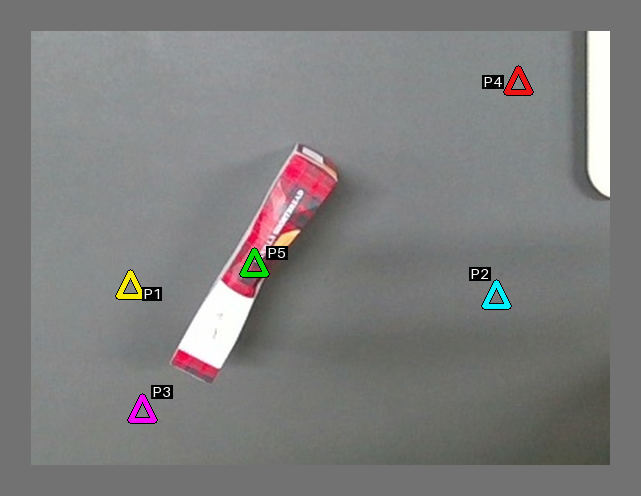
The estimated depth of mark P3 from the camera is 62.6 cm.
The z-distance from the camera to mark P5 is 51.1 cm.
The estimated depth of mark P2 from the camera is 61.5 cm.
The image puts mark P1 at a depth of 59.5 cm.
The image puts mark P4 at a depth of 57.1 cm.
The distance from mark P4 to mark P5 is 29.1 cm.
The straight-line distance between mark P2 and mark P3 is 38.7 cm.
